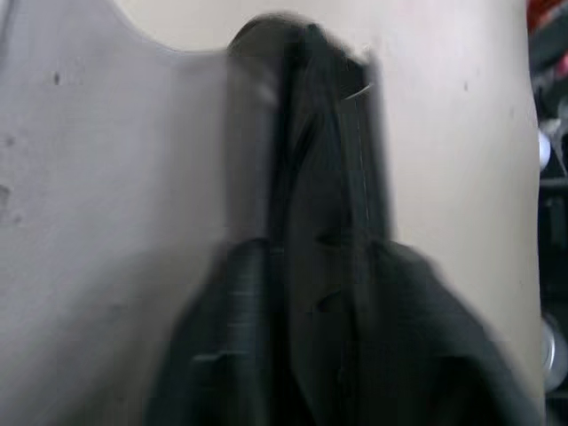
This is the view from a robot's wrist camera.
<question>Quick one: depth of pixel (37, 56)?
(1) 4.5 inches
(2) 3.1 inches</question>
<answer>2</answer>
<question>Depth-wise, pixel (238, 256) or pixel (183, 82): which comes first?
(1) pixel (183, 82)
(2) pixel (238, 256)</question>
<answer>2</answer>
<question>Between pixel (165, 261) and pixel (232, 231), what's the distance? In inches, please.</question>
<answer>0.8 inches</answer>
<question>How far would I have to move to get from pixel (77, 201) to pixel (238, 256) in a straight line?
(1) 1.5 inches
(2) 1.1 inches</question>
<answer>1</answer>
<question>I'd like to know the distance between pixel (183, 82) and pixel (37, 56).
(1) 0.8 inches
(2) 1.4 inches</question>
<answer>2</answer>
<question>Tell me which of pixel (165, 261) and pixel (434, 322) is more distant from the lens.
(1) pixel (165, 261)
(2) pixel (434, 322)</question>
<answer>1</answer>
